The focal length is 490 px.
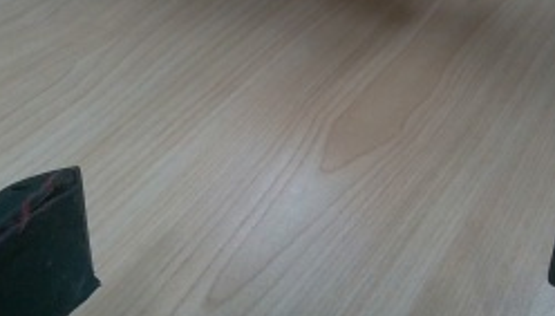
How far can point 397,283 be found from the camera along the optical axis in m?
0.137

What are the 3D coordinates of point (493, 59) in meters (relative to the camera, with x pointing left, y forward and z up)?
(-0.089, 0.201, 0.040)

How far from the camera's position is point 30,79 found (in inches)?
8.60

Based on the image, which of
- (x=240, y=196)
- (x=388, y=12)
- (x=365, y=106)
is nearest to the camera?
(x=240, y=196)

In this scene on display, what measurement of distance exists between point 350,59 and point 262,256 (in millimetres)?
101

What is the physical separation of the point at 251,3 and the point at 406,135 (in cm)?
11.4

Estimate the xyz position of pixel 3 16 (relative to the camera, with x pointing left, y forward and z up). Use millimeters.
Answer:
(146, 259, 75)

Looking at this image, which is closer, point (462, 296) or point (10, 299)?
point (10, 299)

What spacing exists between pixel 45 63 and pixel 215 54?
0.080 metres

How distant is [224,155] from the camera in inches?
6.94

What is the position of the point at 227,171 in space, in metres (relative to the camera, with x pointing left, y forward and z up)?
(0.018, 0.171, -0.005)

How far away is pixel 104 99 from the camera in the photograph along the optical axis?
0.204 metres

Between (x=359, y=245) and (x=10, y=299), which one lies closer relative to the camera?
(x=10, y=299)

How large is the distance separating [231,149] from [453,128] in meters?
0.081

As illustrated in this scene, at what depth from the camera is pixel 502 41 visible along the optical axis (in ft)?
0.682

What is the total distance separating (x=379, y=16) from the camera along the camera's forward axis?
0.747 ft

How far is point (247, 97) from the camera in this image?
19.7cm

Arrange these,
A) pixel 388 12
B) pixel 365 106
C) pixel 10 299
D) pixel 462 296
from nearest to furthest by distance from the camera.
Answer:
pixel 10 299
pixel 462 296
pixel 365 106
pixel 388 12

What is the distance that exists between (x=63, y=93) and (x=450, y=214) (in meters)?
0.164

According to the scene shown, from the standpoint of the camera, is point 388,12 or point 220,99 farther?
point 388,12

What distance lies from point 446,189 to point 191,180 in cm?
8.6

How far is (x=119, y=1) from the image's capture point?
0.850 feet

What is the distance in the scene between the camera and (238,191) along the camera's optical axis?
16.5 centimetres
